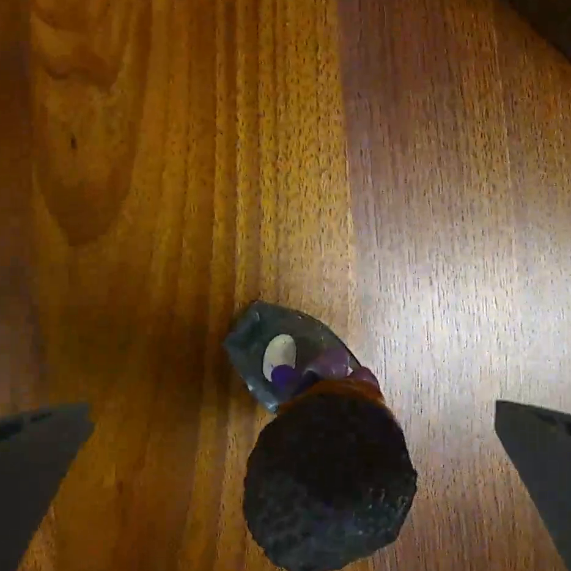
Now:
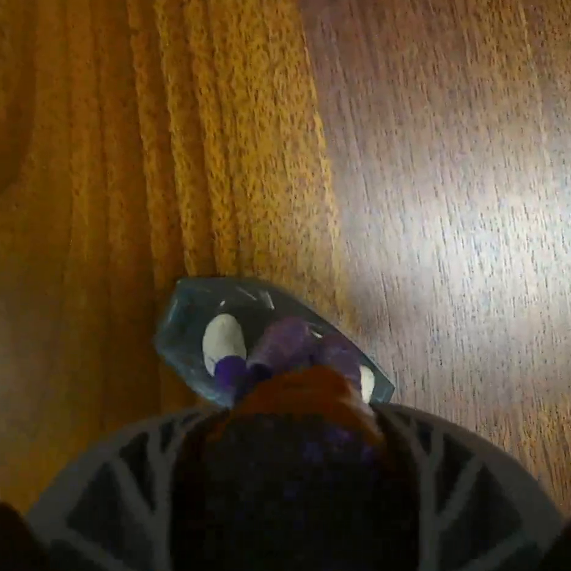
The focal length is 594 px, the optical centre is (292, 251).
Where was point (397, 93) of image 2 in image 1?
[409, 203]
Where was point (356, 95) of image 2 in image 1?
[379, 201]
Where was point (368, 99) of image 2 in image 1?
[388, 205]
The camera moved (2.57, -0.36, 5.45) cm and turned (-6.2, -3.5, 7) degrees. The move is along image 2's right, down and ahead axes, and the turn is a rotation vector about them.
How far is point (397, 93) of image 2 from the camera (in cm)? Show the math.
Match in image 1: (409, 203)
Lens distortion: small
Corrected for the turn = (409, 203) rotated by (6.2, 3.5, -7) degrees = (438, 120)
Disparity in x = 438 − 397 = 41 px
Pixels from centre = 438 − 292 = 146 px
Depth = (focal length × move right − pixels from centre × move ahead) / disparity = (594 × 2.57 − 146 × 5.45) / 41 = (1526.58 − 795.7) / 41 = 730.88 / 41 = 17.8 cm
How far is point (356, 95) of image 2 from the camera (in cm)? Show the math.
Match in image 1: (379, 201)
Lens distortion: small
Corrected for the turn = (379, 201) rotated by (6.2, 3.5, -7) degrees = (407, 122)
Disparity in x = 407 − 356 = 51 px
Pixels from centre = 407 − 292 = 115 px
Depth = (focal length × move right − pixels from centre × move ahead) / disparity = (594 × 2.57 − 115 × 5.45) / 51 = (1526.58 − 626.75) / 51 = 899.83 / 51 = 17.6 cm
